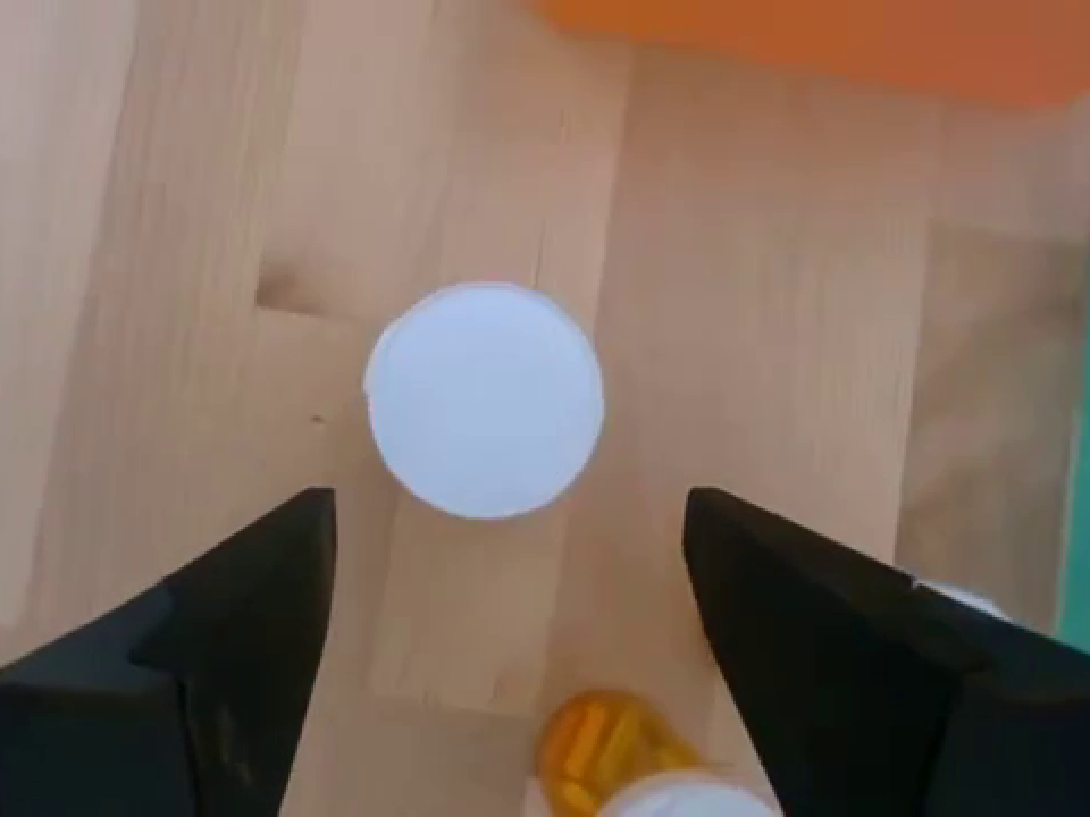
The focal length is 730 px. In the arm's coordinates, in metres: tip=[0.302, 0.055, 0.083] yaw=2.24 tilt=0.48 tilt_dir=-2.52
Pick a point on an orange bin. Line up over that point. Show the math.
Orange bin: at (1020, 53)
Where the gripper would land: (510, 528)
Error right in the image ≈ 0.139 m
Error up in the image ≈ 0.119 m
Image right, in the arm's axes = (cos(yaw), sin(yaw)) = (cos(2.24), sin(2.24)) = (-0.620, 0.784)
Image up, in the arm's axes = (-sin(yaw), cos(yaw)) = (-0.784, -0.620)
Move = error right × image right + error up × image up = 0.139 × (-0.620, 0.784) + 0.119 × (-0.784, -0.620) = (-0.179, 0.035) m
Goal = tip + move = (0.302, 0.055) + (-0.179, 0.035) = (0.123, 0.090) m
Distance to move = √((-0.179)² + 0.035²) = 0.182 m
Lined up before moving (within 0.02 m)? 0.182 ≥ 0.02, so no
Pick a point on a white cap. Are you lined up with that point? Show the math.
White cap: at (484, 382)
Where the gripper would land: (510, 528)
Error right in the image ≈ -0.004 m
Error up in the image ≈ 0.025 m
Image right, in the arm's axes = (cos(yaw), sin(yaw)) = (cos(2.24), sin(2.24)) = (-0.620, 0.784)
Image up, in the arm's axes = (-sin(yaw), cos(yaw)) = (-0.784, -0.620)
Move = error right × image right + error up × image up = -0.004 × (-0.620, 0.784) + 0.025 × (-0.784, -0.620) = (-0.017, -0.019) m
Goal = tip + move = (0.302, 0.055) + (-0.017, -0.019) = (0.285, 0.036) m
Distance to move = √((-0.017)² + (-0.019)²) = 0.025 m
Lined up (within 0.02 m)? 0.025 ≥ 0.02, so no
